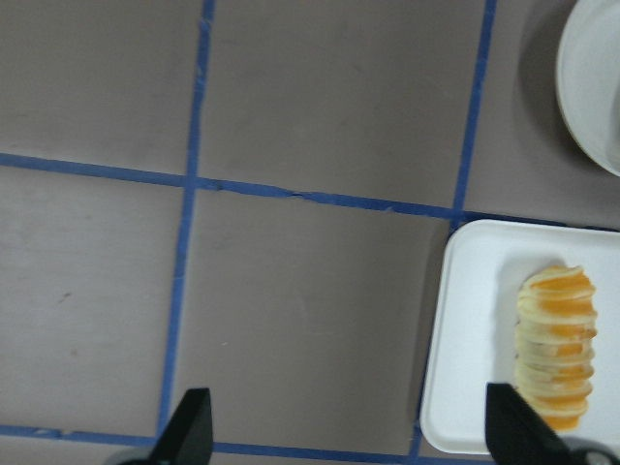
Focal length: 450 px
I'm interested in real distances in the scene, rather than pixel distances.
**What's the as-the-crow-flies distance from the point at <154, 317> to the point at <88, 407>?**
4.0 in

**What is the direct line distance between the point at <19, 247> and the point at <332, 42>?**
12.5 in

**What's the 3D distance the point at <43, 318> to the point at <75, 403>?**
3.2 in

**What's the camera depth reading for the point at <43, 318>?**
15.4 in

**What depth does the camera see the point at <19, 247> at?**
15.0 in

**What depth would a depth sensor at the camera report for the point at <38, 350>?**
15.5 in

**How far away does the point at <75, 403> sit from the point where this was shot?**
15.8 in

